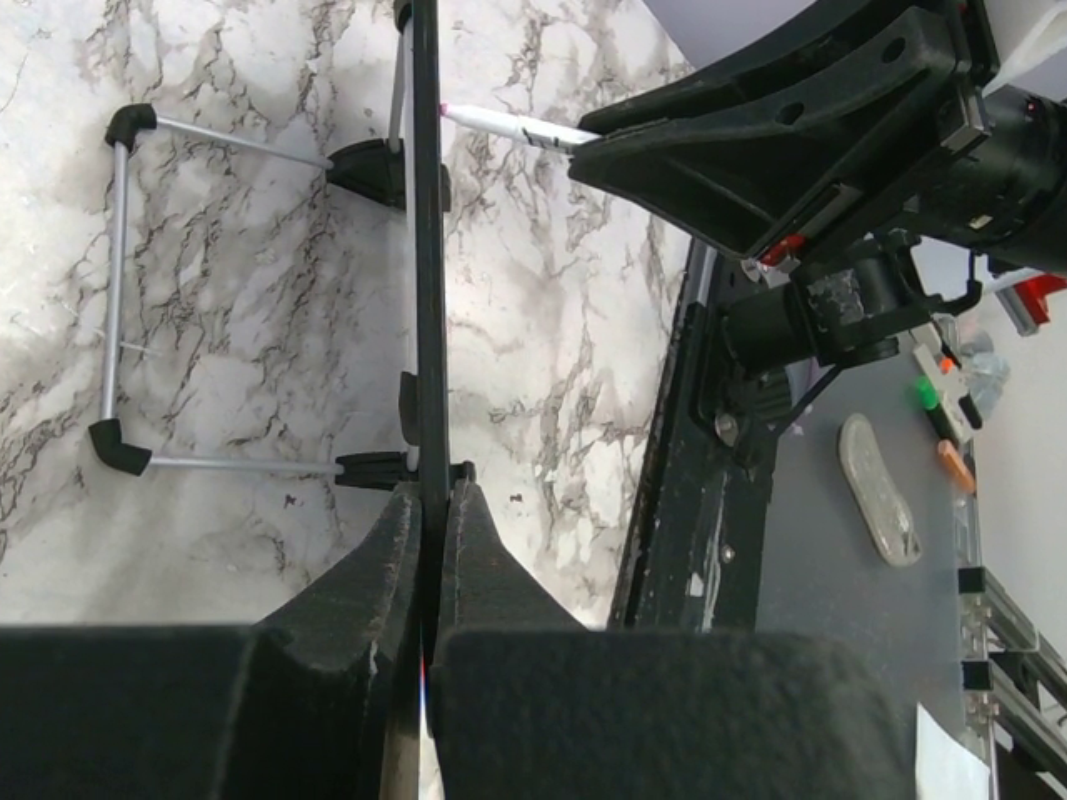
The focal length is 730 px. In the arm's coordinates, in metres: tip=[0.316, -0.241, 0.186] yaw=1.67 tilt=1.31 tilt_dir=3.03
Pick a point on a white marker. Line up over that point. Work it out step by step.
White marker: pixel (554, 137)
Going straight down, the gripper lands at: (176, 584)
Error right in the image: about 0.072 m
Error up in the image: about 0.154 m
Image right, in the arm's axes = (cos(yaw), sin(yaw)) = (cos(1.67), sin(1.67)) = (-0.099, 0.995)
Image up, in the arm's axes = (-sin(yaw), cos(yaw)) = (-0.995, -0.099)
Move = error right * image right + error up * image up = 0.072 * (-0.099, 0.995) + 0.154 * (-0.995, -0.099) = (-0.160, 0.056) m
Target = tip + move = (0.316, -0.241) + (-0.160, 0.056) = (0.156, -0.185) m
Distance to move = sqrt((-0.160)^2 + 0.056^2) = 0.170 m
Lined up already (within 0.02 m)? 0.170 >= 0.02, so no
